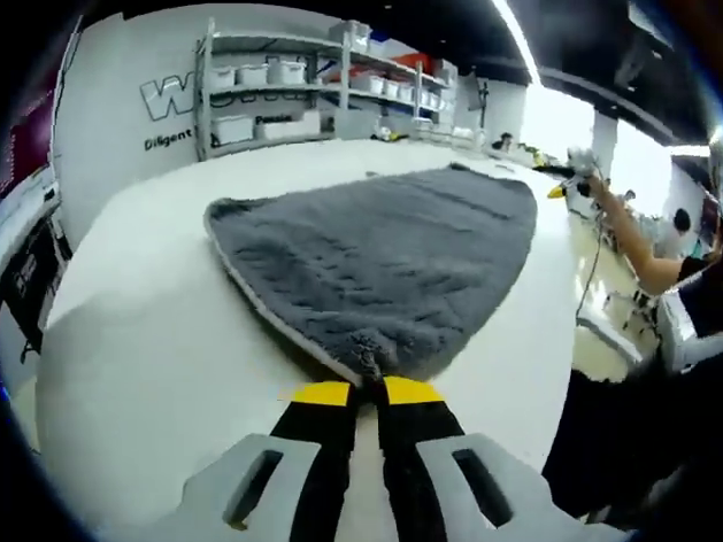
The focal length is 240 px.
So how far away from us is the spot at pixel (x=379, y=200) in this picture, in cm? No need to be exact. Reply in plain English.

The camera is separated from the spot at pixel (x=379, y=200) by 35cm.

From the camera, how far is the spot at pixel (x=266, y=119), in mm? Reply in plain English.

In this image, the depth of the spot at pixel (x=266, y=119) is roughly 2290mm.

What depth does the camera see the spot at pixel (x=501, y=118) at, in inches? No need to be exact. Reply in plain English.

The distance between the lens and the spot at pixel (x=501, y=118) is 167in.

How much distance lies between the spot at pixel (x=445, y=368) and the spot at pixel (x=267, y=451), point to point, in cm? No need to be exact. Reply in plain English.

The distance from the spot at pixel (x=445, y=368) to the spot at pixel (x=267, y=451) is 11cm.

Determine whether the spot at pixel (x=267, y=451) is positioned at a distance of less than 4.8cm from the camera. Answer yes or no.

no

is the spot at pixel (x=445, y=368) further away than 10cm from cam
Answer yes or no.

yes

